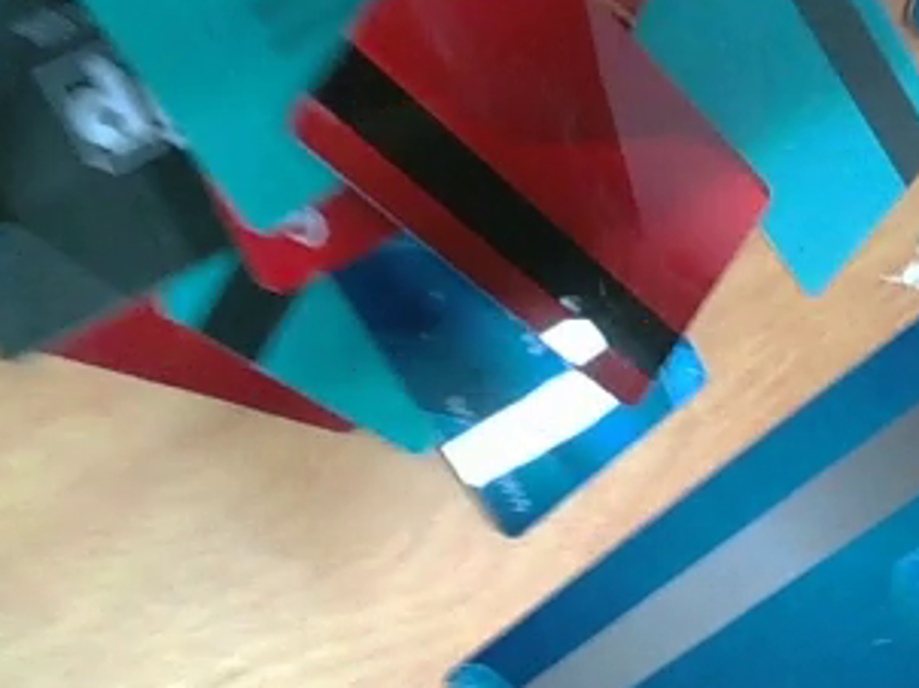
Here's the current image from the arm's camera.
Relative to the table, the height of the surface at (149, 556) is 0.00 meters.
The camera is 0.21 meters above the table.
